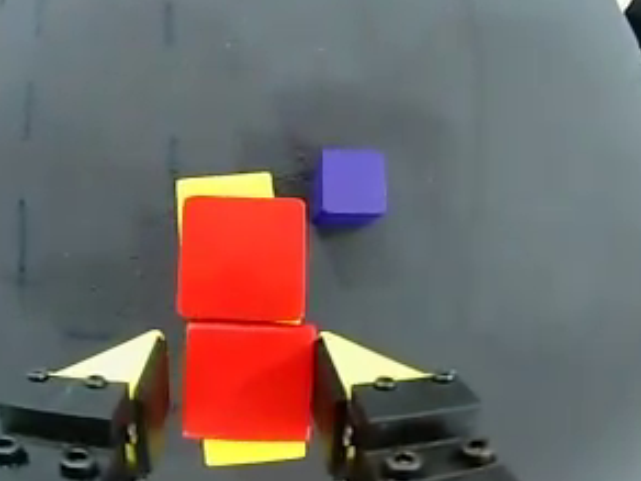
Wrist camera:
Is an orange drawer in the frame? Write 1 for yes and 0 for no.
0

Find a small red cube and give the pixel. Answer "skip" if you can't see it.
[246, 403]

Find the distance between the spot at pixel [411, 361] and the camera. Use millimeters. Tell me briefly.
237 millimeters or so.

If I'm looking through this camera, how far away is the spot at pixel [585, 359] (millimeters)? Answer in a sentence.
The spot at pixel [585, 359] sits about 259 millimeters away.

